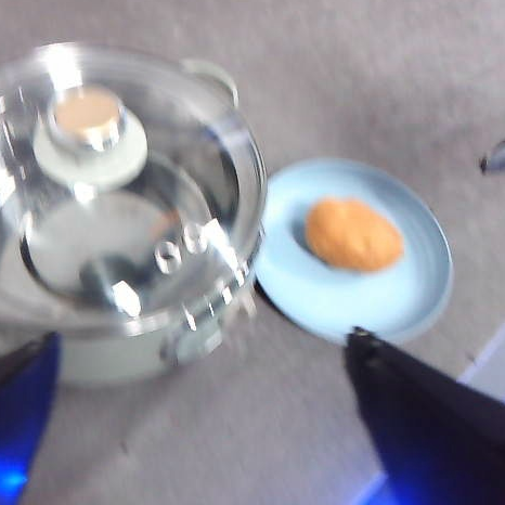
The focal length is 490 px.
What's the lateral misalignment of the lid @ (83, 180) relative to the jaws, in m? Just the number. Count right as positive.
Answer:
-0.075
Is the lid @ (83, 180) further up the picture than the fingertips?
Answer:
yes
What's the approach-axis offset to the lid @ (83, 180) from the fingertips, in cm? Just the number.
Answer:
18.7
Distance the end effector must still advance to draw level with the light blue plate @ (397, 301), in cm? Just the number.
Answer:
30.5
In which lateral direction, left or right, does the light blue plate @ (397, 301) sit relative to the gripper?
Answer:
right
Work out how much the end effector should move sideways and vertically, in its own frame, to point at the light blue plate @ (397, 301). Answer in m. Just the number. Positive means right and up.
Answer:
[0.183, -0.142]
